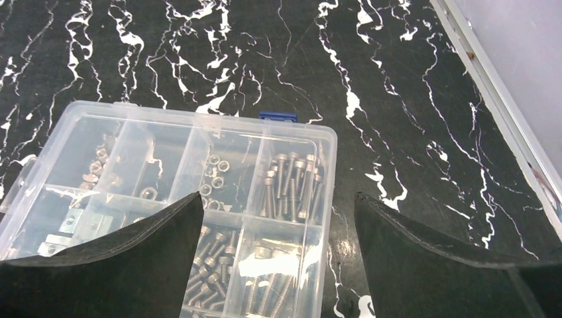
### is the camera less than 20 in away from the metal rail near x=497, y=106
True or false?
true

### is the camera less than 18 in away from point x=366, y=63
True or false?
true

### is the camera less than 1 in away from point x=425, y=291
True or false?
false

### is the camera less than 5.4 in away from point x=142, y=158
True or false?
false

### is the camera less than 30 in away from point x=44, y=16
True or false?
true

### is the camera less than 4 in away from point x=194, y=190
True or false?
false

